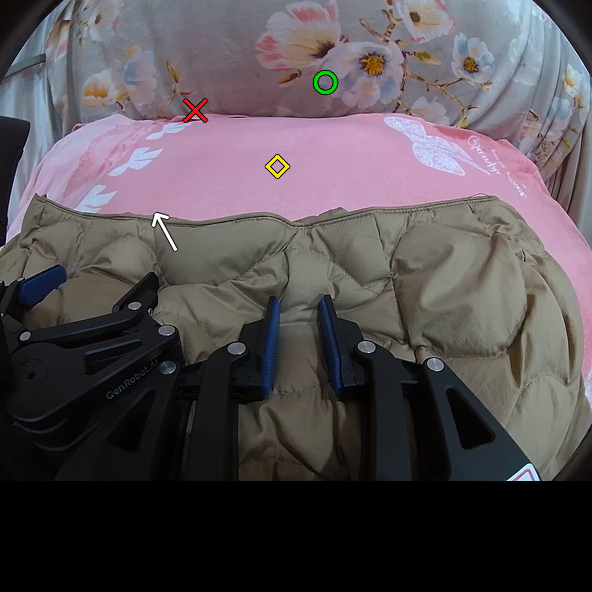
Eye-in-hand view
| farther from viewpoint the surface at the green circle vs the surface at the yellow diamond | the surface at the green circle |
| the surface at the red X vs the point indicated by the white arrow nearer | the point indicated by the white arrow |
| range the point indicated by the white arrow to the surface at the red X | 0.423 m |
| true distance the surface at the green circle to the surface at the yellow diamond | 0.310 m |
